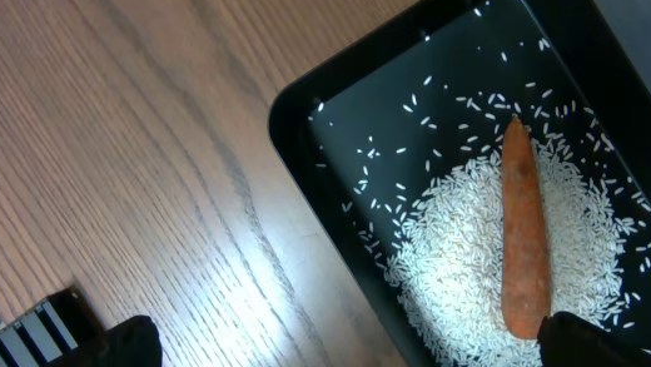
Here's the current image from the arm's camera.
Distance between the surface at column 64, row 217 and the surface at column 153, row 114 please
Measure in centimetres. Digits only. 9.9
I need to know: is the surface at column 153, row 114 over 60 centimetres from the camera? No
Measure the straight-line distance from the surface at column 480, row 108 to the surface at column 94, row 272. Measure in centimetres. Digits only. 28.7
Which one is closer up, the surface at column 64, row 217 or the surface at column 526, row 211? surface at column 526, row 211
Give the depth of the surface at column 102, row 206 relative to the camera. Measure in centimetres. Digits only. 29.3
